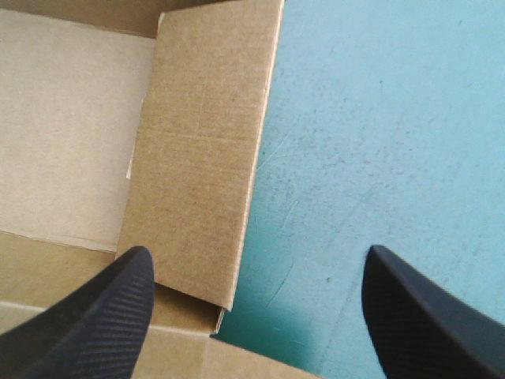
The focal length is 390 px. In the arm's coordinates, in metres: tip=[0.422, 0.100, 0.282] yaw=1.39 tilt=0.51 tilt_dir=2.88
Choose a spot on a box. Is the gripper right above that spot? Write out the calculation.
Box: pixel (95, 187)
Going straight down, the gripper lands at: (240, 244)
Gap right in the picture ~ -0.118 m
Gap up in the picture ~ 0.044 m
Picture right, in the arm's axes = (cos(yaw), sin(yaw)) = (cos(1.39), sin(1.39)) = (0.180, 0.984)
Picture up, in the arm's axes = (-sin(yaw), cos(yaw)) = (-0.984, 0.180)
Move = gap right * picture right + gap up * picture up = -0.118 * (0.180, 0.984) + 0.044 * (-0.984, 0.180) = (-0.065, -0.108) m
New position = tip + move = (0.422, 0.100) + (-0.065, -0.108) = (0.357, -0.008) m
Length of the move = sqrt((-0.065)**2 + (-0.108)**2) = 0.126 m
Lined up (within 0.02 m)? 0.126 >= 0.02, so no
